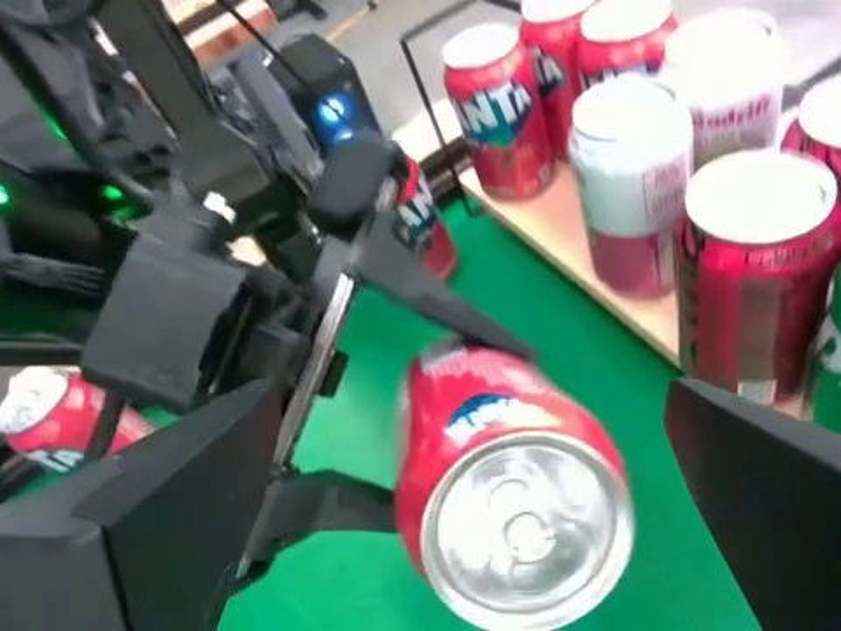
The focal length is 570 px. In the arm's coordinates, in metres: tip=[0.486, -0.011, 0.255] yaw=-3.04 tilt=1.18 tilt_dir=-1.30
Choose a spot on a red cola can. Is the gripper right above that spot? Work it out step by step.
Red cola can: at (514, 505)
Going straight down, the gripper lands at: (547, 512)
Gap right in the image ≈ -0.007 m
Gap up in the image ≈ 0.002 m
Image right, in the arm's axes = (cos(yaw), sin(yaw)) = (cos(-3.04), sin(-3.04)) = (-0.995, -0.101)
Image up, in the arm's axes = (-sin(yaw), cos(yaw)) = (0.101, -0.995)
Move = gap right · image right + gap up · image up = -0.007 · (-0.995, -0.101) + 0.002 · (0.101, -0.995) = (0.007, -0.001) m
Target = tip + move = (0.486, -0.011) + (0.007, -0.001) = (0.493, -0.012) m
Length of the move = √(0.007² + (-0.001)²) = 0.007 m
Lined up (within 0.02 m)? 0.007 < 0.02, so yes
